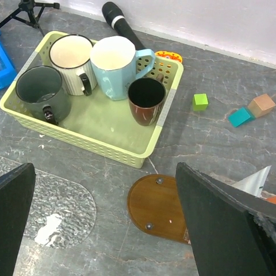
Aligning the TCP with the tray near <157, 206> requires a shift to the right.
